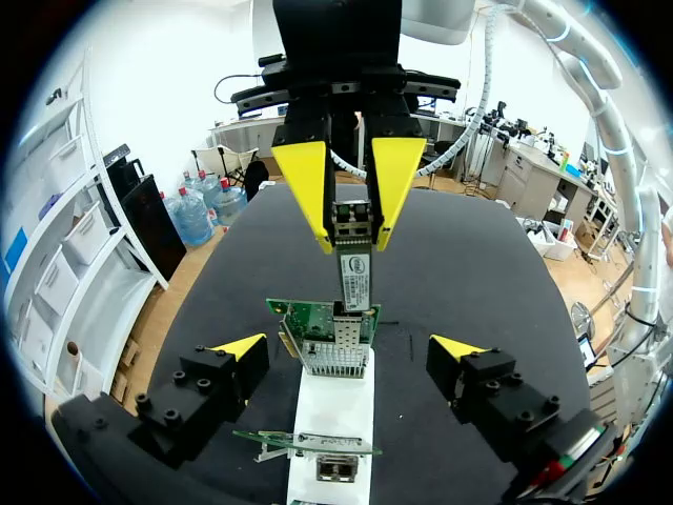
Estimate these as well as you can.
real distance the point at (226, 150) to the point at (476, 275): 77.1 inches
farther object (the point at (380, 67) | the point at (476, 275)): The point at (476, 275)
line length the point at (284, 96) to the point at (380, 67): 2.5 inches
